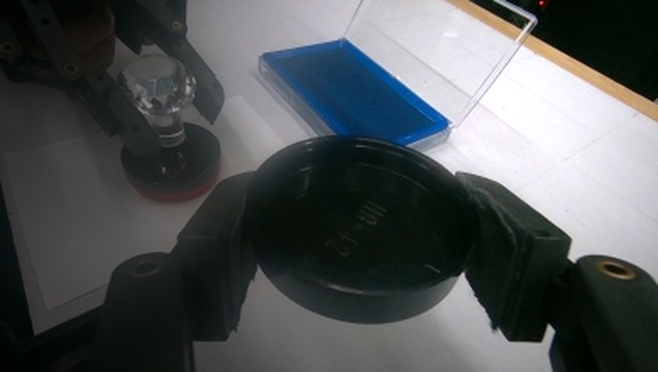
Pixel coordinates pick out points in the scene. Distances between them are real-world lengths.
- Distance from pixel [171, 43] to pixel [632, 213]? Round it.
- About 32 cm.
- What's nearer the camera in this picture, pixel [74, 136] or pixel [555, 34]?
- Pixel [74, 136].
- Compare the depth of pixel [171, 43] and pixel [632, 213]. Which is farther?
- Pixel [632, 213].
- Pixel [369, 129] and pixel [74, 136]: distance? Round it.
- About 19 cm.
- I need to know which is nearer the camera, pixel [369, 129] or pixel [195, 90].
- Pixel [195, 90].
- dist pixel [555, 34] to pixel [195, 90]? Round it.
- About 189 cm.
